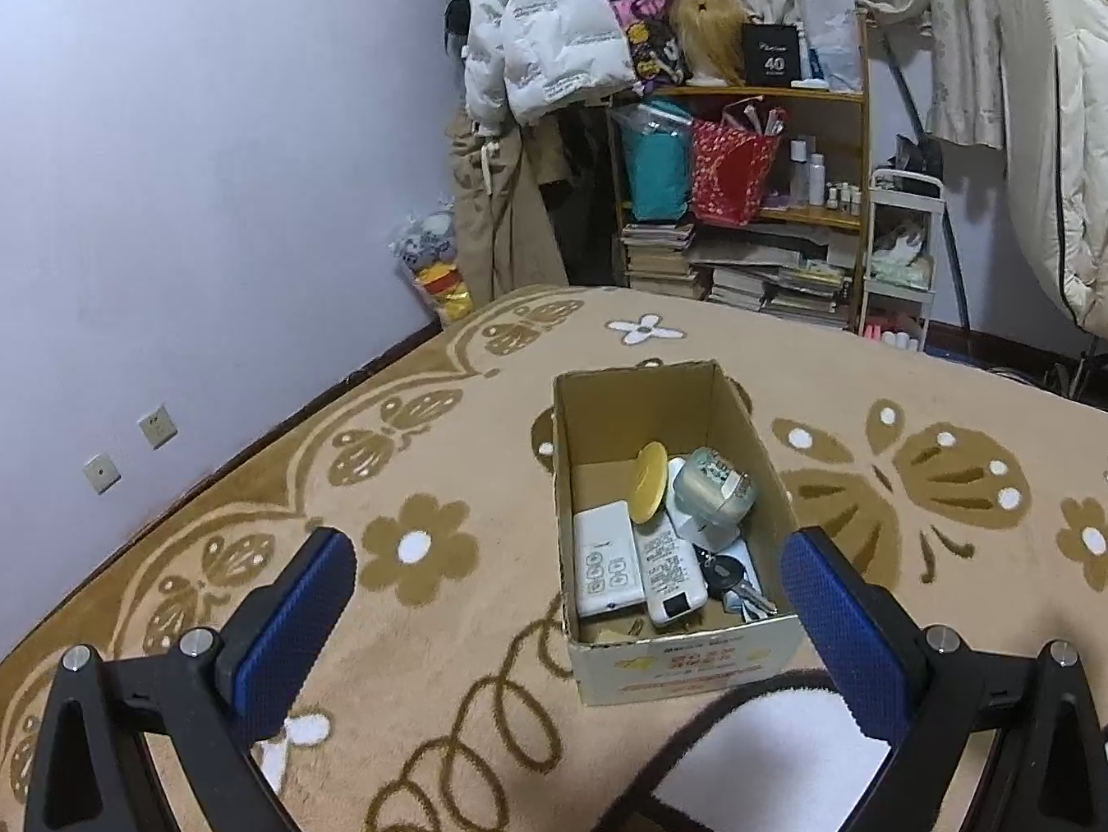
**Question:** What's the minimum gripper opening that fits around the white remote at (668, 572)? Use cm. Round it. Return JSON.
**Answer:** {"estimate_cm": 4}

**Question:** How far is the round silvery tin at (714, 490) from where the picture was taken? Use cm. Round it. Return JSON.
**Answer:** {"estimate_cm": 32}

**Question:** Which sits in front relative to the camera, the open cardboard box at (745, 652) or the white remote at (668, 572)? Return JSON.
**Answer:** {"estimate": "open cardboard box"}

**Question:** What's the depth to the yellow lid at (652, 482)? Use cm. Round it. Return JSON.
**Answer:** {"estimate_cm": 37}

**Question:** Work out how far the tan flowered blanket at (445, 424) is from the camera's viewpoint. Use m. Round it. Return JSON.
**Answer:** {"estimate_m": 0.57}

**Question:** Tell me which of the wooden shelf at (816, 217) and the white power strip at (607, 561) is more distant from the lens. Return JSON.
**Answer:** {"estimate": "wooden shelf"}

